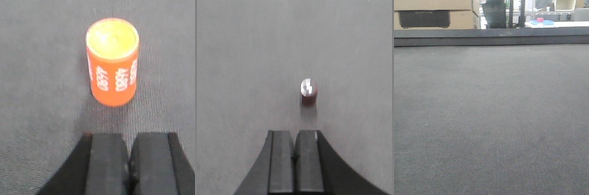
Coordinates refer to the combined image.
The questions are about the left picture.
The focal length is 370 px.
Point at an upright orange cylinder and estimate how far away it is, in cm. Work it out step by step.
Position in the image: (112, 61)
Opposite edges: (88, 62), (137, 62)
Size in pixels = 137 - 88 = 49 px
Physical size ≈ 4.2 cm
Depth = focal length * physical size / size in pixels = 370 * 4.2 / 49 = 31.7 cm
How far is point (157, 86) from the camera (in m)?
0.377
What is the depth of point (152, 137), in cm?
10.9
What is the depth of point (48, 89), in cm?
37.1
